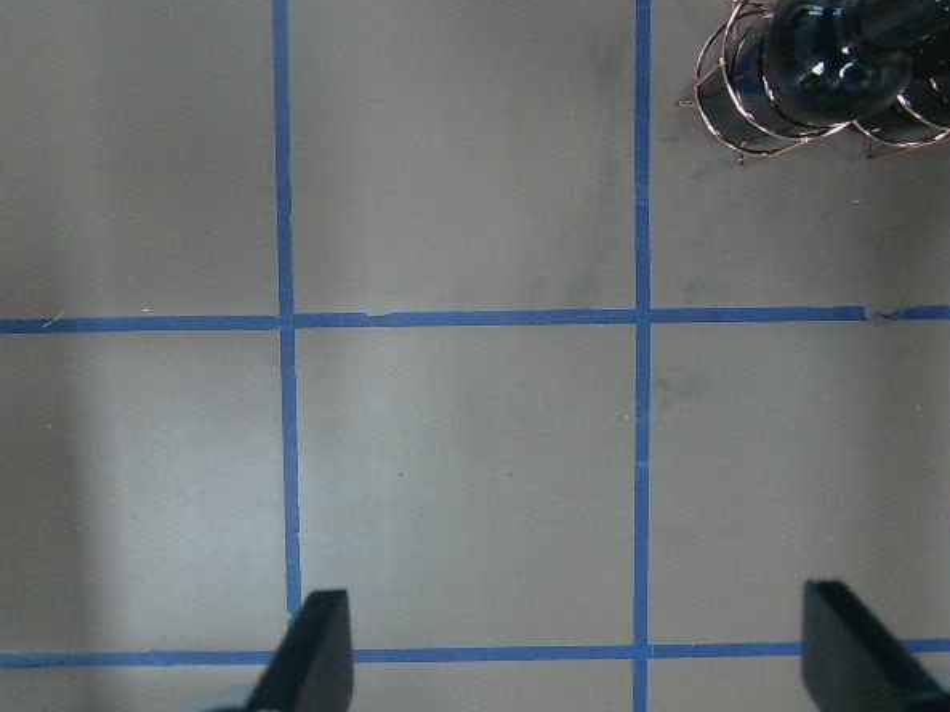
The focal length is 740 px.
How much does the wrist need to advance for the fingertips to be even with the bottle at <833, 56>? 18.2 cm more.
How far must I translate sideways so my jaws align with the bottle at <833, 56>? 12.8 cm to the right or so.
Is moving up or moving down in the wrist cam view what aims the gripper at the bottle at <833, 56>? The answer is up.
